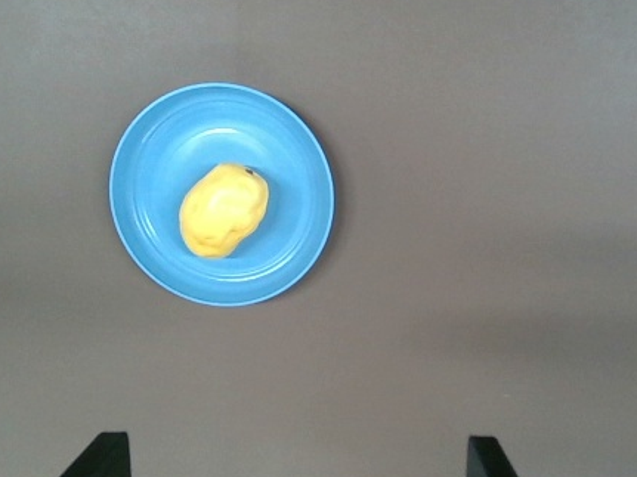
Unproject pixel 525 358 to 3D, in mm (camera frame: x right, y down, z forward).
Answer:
(200, 115, 543)

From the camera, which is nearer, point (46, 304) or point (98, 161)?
point (98, 161)

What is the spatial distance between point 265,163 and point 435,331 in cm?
22.6

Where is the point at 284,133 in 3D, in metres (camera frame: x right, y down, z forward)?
(-0.030, -0.093, 0.508)

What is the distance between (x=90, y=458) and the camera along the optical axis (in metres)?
0.134

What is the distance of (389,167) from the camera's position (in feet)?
1.692

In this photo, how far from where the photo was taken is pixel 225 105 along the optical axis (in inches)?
19.90

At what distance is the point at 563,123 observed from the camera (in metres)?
0.494

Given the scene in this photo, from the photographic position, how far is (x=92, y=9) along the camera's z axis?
50.9 centimetres

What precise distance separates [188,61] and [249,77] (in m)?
0.056

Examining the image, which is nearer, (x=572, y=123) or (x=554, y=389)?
(x=572, y=123)

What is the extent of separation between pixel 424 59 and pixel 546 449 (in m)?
0.397

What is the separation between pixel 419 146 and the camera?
51.0 cm

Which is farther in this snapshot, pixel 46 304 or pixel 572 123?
pixel 46 304

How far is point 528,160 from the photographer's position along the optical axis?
1.653ft

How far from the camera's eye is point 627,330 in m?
0.528

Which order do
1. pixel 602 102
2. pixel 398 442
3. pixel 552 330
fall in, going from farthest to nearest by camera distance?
pixel 398 442 → pixel 552 330 → pixel 602 102

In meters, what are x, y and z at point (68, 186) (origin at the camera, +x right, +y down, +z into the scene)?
(-0.235, -0.049, 0.546)

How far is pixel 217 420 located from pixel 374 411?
160 mm

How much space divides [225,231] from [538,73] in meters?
0.302

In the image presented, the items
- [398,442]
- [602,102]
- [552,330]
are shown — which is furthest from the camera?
[398,442]

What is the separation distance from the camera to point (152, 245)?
0.536 m

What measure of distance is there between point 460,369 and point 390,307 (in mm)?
93
